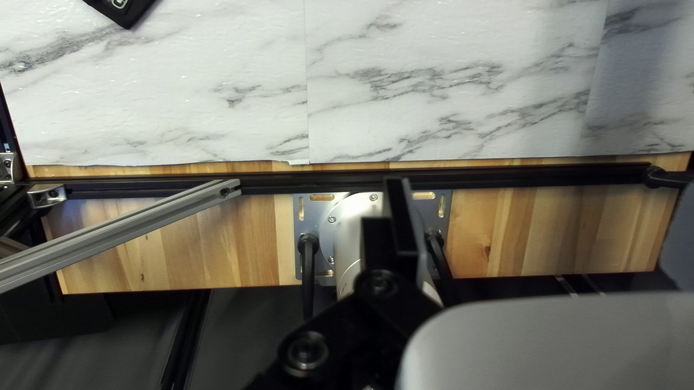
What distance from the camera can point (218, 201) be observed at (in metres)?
0.515

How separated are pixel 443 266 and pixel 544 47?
0.851 ft

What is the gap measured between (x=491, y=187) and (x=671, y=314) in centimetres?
50.0

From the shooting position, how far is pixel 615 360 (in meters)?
0.070

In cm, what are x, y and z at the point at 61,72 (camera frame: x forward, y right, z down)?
(47.7, -28.5, -12.2)

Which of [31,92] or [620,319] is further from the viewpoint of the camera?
[31,92]

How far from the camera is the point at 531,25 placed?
1.618ft

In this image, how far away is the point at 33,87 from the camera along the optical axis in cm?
48.1

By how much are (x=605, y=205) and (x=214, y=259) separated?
484 millimetres

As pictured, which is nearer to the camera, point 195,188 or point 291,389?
point 291,389

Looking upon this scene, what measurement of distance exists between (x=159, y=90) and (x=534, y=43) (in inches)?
15.31

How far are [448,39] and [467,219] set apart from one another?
0.714 ft

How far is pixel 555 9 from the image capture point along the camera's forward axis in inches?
19.24

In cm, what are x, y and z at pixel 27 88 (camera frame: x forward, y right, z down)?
(48.1, -32.2, -10.8)

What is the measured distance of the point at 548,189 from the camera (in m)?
0.585

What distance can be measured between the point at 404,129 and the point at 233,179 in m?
0.195

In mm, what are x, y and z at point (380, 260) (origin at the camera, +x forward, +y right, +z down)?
(119, 8, 16)

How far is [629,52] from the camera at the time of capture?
0.513 m

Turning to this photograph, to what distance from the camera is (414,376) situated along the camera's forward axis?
2.85 inches

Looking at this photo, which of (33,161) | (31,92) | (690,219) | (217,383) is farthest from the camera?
(217,383)

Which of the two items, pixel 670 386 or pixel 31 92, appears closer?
pixel 670 386

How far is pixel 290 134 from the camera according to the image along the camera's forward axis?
0.524 metres

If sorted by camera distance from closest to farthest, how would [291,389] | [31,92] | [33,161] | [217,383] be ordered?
[291,389]
[31,92]
[33,161]
[217,383]
